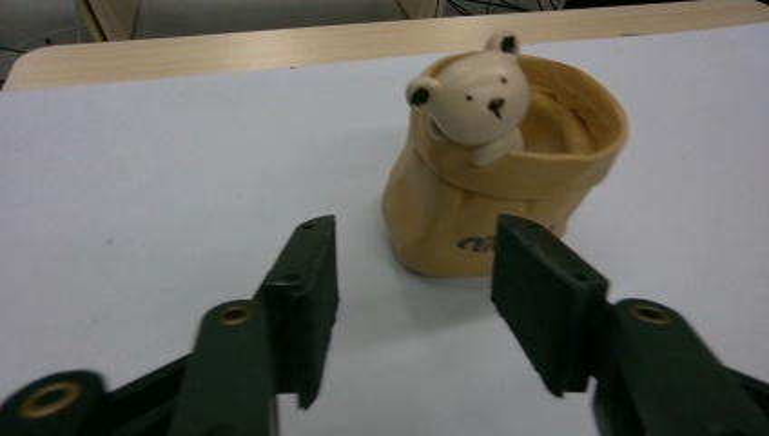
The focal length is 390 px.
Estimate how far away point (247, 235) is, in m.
0.188
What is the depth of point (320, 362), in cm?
7.9
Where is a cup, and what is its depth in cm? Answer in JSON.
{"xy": [503, 193], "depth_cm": 13.5}
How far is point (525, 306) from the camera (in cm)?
8.6
